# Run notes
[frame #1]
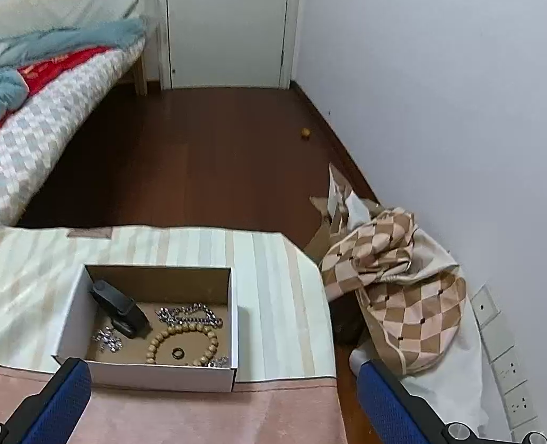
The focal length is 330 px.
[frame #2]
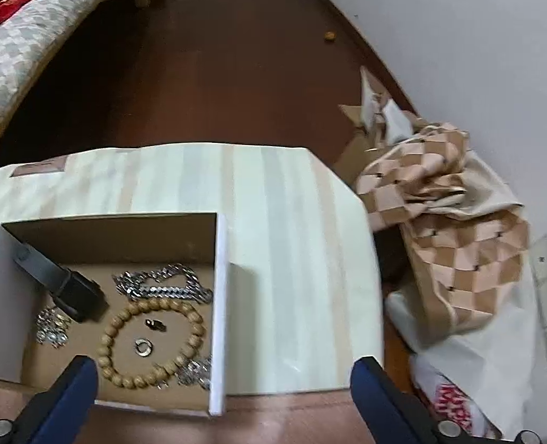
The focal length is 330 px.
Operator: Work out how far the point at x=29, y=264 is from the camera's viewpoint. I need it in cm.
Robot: About 18.5cm.
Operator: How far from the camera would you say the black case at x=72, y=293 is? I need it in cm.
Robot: About 19.7cm.
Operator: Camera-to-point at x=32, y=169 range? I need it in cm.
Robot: About 29.3cm.
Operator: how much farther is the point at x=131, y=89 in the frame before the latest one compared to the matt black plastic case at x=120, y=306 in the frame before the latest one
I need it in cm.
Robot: About 174.9cm.
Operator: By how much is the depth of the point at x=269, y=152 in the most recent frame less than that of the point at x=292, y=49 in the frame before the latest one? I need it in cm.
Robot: 180.5cm.
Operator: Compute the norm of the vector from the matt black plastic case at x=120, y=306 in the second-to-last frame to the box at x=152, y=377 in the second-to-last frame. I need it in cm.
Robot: About 8.9cm.
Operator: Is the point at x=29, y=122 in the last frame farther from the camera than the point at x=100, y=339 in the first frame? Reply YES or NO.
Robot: YES.
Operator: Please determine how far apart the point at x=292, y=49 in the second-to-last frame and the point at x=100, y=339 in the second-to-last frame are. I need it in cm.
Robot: About 229.9cm.
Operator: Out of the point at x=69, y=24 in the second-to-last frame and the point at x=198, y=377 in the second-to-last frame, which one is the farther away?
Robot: The point at x=69, y=24 in the second-to-last frame.
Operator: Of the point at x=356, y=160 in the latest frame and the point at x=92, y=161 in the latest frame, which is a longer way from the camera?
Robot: The point at x=356, y=160 in the latest frame.
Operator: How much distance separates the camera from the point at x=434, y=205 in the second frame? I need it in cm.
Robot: About 56.5cm.
